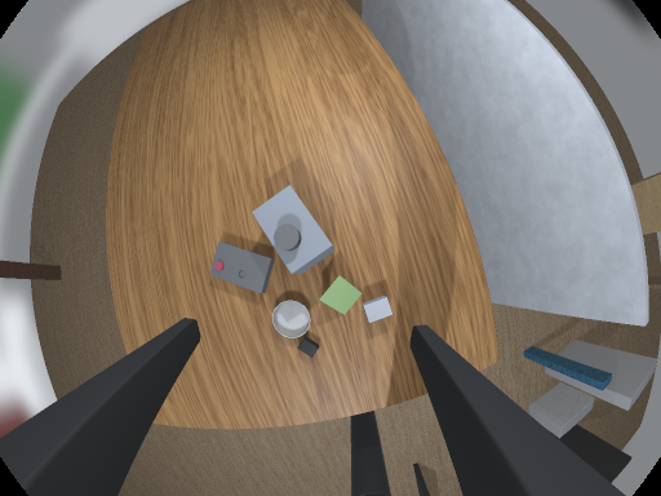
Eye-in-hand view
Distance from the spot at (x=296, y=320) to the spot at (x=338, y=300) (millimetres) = 82
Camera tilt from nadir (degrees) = 7
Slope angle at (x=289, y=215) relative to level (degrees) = 0
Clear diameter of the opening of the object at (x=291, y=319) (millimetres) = 60
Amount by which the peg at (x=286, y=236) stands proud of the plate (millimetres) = 17
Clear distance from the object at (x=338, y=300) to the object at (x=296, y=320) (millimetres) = 29
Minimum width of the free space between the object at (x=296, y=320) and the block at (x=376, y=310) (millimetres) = 85
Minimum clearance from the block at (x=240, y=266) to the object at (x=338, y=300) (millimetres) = 94
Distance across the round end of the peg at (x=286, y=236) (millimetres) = 34
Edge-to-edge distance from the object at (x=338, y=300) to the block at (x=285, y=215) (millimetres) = 37
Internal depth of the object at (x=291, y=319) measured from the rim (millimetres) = 13
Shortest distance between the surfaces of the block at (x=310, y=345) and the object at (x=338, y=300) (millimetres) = 66
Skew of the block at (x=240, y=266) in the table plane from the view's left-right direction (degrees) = 16
